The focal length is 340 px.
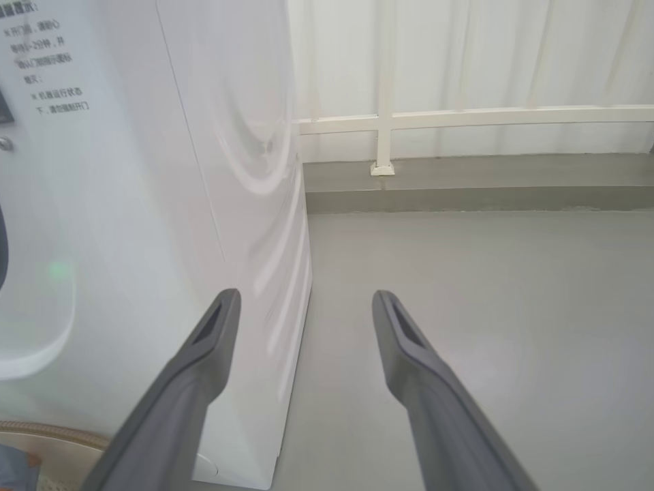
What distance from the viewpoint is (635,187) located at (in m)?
0.87

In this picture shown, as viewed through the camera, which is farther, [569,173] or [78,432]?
[569,173]

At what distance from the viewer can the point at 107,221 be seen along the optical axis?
171mm

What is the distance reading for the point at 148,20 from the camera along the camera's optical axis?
14.7 centimetres

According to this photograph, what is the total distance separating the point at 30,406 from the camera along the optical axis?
31.3 centimetres

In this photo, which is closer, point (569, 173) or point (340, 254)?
point (340, 254)

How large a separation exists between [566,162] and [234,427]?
3.677 ft

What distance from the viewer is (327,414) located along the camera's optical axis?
18.69 inches

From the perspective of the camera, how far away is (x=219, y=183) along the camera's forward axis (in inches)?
9.17

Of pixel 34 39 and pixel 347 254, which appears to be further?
pixel 347 254

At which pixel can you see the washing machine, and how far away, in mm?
[133, 171], 153 mm

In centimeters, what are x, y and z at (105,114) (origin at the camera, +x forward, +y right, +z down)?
(13.8, -9.8, -5.8)

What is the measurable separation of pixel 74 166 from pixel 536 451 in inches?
21.61

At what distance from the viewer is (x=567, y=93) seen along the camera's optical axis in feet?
2.95

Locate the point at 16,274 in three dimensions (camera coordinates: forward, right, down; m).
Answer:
(0.230, -0.236, 0.022)

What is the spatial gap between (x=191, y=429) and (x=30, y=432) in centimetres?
43.5

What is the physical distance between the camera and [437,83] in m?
0.92

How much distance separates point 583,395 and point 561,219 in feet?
1.70

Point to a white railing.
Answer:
(474,116)
